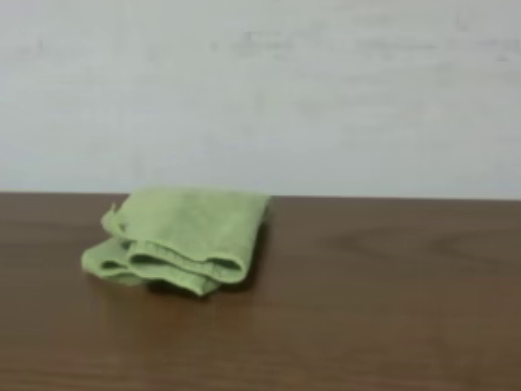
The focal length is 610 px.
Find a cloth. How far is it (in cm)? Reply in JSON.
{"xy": [183, 229], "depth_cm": 47.8}
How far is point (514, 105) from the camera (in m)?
0.58
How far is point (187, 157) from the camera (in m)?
0.66
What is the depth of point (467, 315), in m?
0.43
